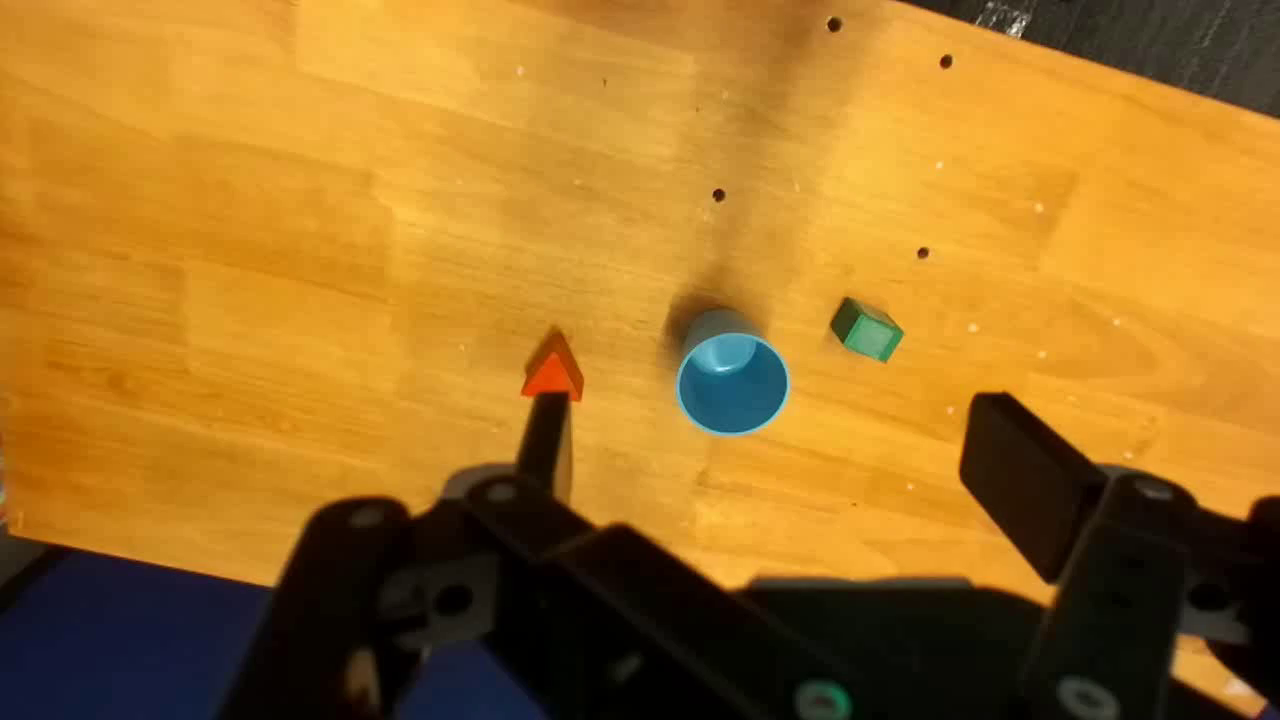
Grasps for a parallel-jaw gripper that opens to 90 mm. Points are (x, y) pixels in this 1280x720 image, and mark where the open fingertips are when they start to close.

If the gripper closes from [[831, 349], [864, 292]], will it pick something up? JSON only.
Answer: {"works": true}

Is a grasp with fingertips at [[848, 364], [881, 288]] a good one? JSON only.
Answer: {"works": true}

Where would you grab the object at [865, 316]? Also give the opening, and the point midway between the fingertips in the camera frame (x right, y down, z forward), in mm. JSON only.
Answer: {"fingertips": [[848, 357], [883, 297]], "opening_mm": 54, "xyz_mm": [172, -27, 571]}

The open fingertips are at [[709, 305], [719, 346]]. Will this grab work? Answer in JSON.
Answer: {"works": true}

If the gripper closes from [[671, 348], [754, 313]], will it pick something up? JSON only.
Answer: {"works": true}

